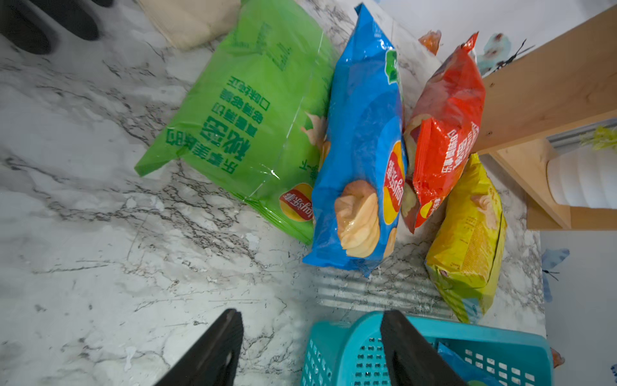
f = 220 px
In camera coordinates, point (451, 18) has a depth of 39 cm.
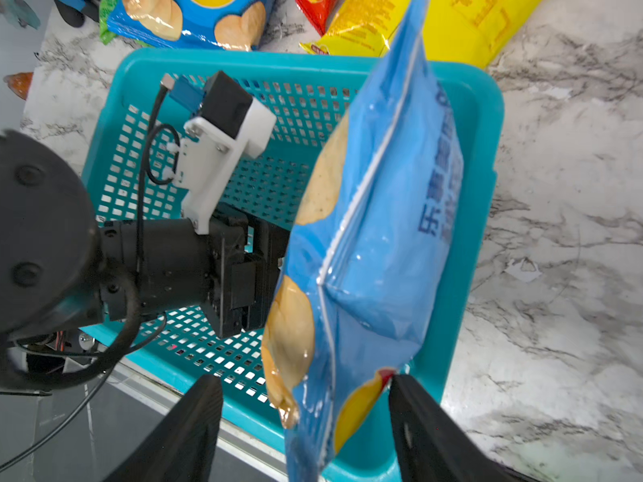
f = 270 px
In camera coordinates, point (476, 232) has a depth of 17 cm.
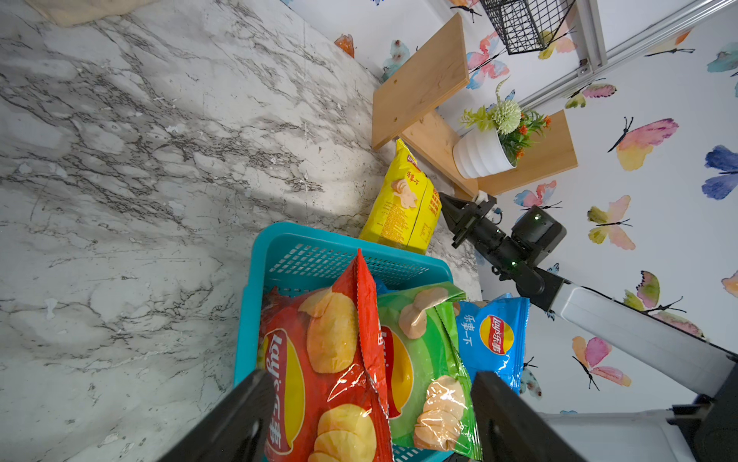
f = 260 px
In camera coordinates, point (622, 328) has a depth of 35 cm.
